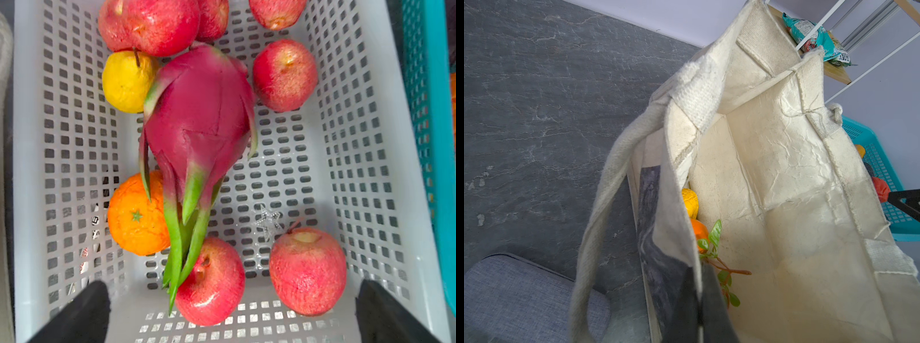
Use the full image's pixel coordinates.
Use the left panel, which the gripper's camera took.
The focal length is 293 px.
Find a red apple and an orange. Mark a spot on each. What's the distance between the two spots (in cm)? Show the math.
Red apple: pixel (211, 286), depth ≈ 21.6 cm
Orange: pixel (136, 215), depth ≈ 23.4 cm
Difference in the image plane ≈ 7.6 cm
Depth difference = 23.4 − 21.6 = 1.8 cm
Total distance = √(difference in the image plane² + depth difference²) = √(7.6² + 1.8²) = 7.8 cm
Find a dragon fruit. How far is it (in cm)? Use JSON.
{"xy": [199, 114], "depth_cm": 21.0}
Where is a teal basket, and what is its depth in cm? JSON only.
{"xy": [429, 131], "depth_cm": 19.1}
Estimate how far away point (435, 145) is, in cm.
18.4
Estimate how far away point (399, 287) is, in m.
0.193
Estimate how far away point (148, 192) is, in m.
0.230
